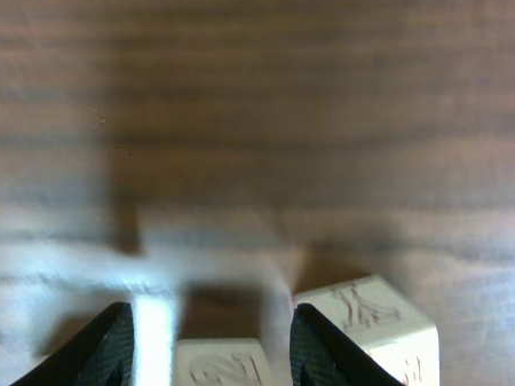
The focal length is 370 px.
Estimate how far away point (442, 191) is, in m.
0.12
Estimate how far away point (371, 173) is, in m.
0.12
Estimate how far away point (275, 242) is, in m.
0.12
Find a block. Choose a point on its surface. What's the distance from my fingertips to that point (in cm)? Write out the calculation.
Where the fingertips would meet: pixel (205, 323), depth ≈ 9.5 cm
Block: pixel (222, 367), depth ≈ 11.0 cm
Ahead = object depth - fingertip depth = 11.0 - 9.5 = 1.5 cm
Right of the fingertips ≈ 0.5 cm
Down from the fingertips ≈ 1.8 cm
Distance = √(ahead² + right² + down²) = √(1.5² + 0.5² + 1.8²) = 2.4 cm
